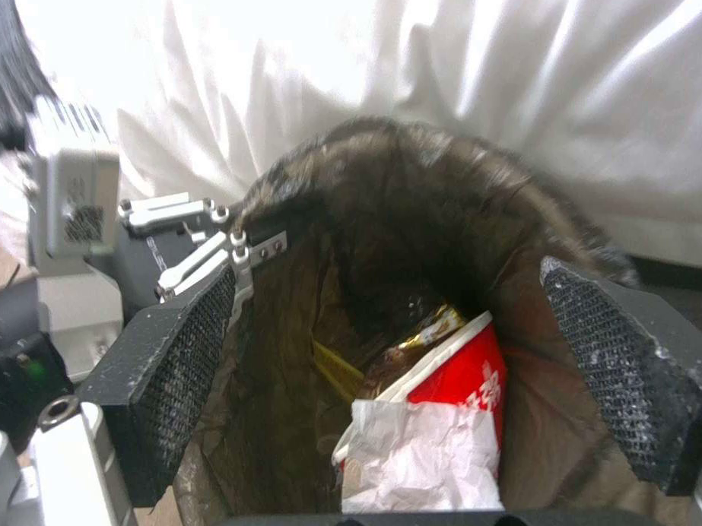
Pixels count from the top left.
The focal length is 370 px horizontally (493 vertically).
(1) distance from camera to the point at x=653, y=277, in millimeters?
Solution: roughly 282mm
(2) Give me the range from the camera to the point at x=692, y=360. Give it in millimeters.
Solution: roughly 73mm
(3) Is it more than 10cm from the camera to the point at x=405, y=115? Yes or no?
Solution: yes
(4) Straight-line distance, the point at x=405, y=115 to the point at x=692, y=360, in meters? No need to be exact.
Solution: roughly 0.20m
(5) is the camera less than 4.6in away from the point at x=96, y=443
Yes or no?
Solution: yes
